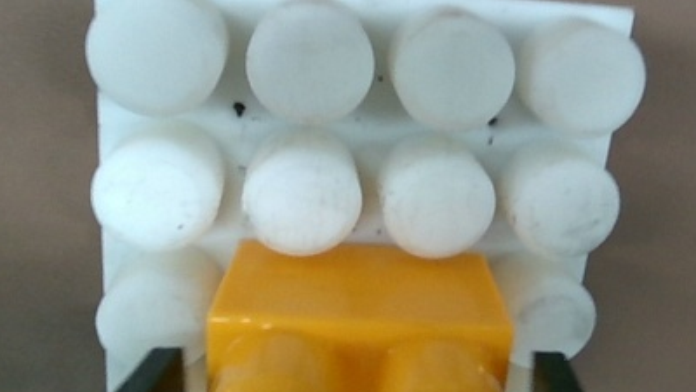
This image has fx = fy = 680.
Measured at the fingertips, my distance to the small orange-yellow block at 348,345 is 3.5 cm.
